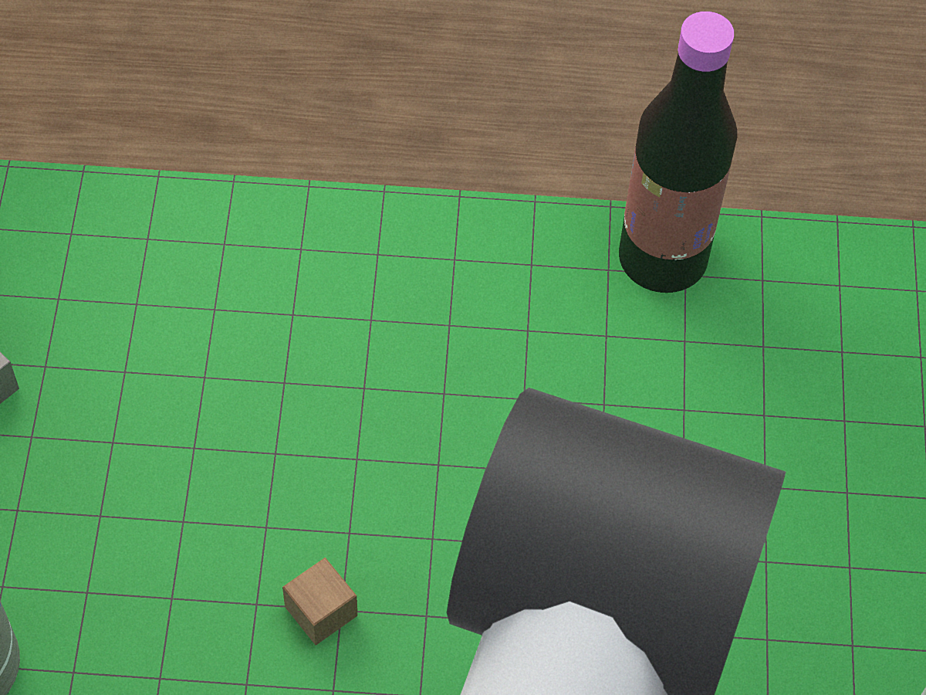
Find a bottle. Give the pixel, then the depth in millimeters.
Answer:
[681,164], 1229 millimeters

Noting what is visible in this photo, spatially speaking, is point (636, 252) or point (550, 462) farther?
point (636, 252)

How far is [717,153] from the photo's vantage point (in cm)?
122.8

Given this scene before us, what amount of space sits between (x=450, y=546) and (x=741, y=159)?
1399 millimetres

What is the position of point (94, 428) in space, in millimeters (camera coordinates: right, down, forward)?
(-232, 51, 1287)

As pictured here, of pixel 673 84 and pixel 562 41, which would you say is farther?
pixel 562 41

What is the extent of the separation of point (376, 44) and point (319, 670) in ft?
5.056

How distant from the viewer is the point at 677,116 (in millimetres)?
1211

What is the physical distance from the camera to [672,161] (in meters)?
1.229

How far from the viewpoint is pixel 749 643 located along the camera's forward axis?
122.4cm

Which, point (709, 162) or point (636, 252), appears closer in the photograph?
point (709, 162)

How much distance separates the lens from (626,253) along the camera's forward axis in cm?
134.1

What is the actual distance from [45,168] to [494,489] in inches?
27.89

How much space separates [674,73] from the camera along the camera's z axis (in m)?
1.197

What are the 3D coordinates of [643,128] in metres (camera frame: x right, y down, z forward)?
(0.109, -0.132, 1.239)

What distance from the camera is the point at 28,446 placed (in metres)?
1.280

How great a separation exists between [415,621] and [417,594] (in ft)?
0.056

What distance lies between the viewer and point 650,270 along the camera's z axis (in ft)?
4.367
